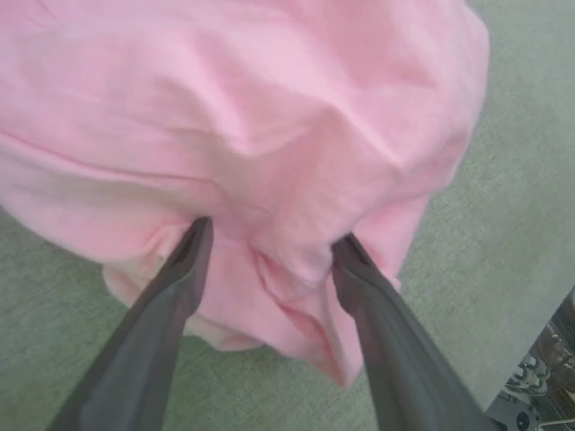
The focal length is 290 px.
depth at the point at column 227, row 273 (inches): 4.1
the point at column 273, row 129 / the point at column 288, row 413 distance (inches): 4.6
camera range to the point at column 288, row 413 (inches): 5.0
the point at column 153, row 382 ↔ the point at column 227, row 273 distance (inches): 1.9
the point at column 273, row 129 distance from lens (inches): 3.4
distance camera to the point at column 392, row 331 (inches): 2.7
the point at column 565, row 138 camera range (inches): 9.8
